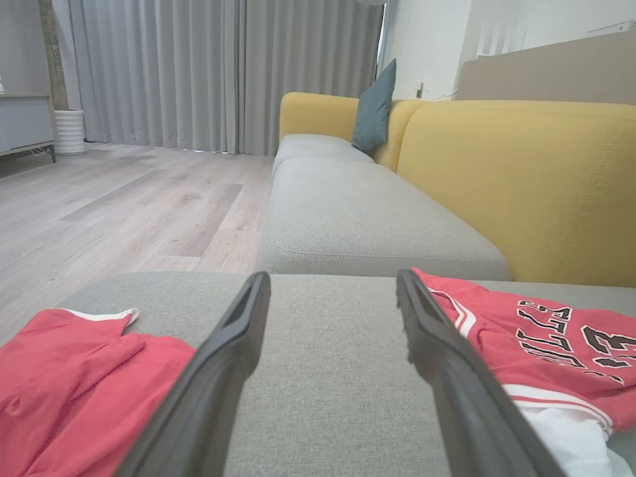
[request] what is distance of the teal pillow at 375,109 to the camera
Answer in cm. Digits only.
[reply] 183
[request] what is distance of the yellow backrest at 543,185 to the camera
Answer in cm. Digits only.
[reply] 68
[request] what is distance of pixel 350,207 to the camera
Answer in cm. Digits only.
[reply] 83
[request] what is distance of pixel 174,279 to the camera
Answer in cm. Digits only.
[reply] 45
